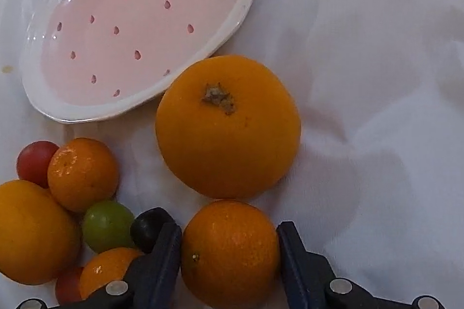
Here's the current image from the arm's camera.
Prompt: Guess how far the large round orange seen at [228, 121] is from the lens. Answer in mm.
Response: around 104 mm

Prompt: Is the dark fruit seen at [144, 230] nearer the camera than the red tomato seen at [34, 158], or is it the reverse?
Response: the dark fruit

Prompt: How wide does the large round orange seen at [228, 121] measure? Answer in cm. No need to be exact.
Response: around 6 cm

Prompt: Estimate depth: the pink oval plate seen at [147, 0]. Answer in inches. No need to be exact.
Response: around 8 in

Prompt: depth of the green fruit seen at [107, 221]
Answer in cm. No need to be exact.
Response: around 14 cm

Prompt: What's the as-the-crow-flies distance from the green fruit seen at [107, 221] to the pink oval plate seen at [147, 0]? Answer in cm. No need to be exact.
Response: around 16 cm

